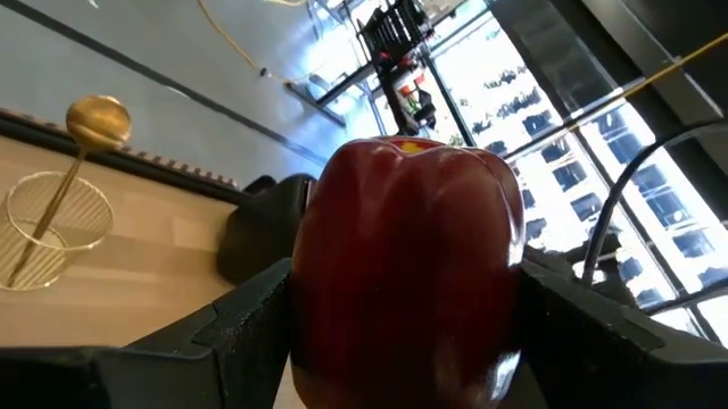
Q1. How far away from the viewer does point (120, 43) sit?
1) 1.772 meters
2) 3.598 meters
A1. 1) 1.772 meters

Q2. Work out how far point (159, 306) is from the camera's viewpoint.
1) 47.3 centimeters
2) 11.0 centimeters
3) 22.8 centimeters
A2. 1) 47.3 centimeters

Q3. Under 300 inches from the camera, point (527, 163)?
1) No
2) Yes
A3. 2) Yes

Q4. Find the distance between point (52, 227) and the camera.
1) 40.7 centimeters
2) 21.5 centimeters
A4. 1) 40.7 centimeters

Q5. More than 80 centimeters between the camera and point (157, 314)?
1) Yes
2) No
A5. 2) No

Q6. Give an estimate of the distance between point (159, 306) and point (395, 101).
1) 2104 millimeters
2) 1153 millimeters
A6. 1) 2104 millimeters

